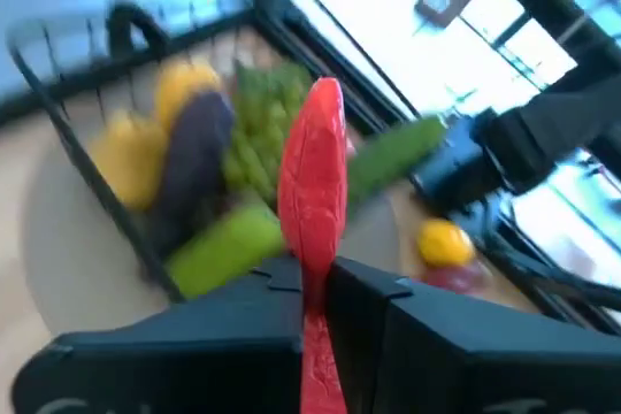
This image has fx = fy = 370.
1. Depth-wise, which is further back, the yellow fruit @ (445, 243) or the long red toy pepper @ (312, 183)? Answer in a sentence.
Of the two, the yellow fruit @ (445, 243) and the long red toy pepper @ (312, 183), the farther is the yellow fruit.
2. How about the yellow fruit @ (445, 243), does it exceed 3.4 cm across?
Yes
